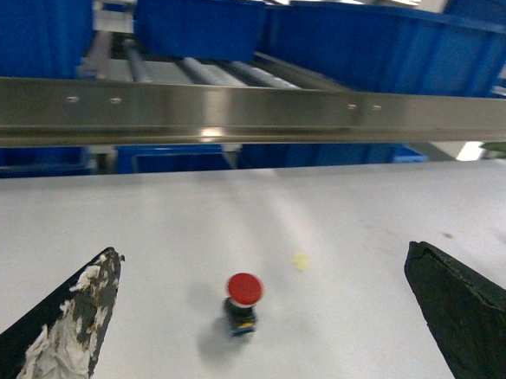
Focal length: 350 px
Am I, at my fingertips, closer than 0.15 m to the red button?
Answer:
No.
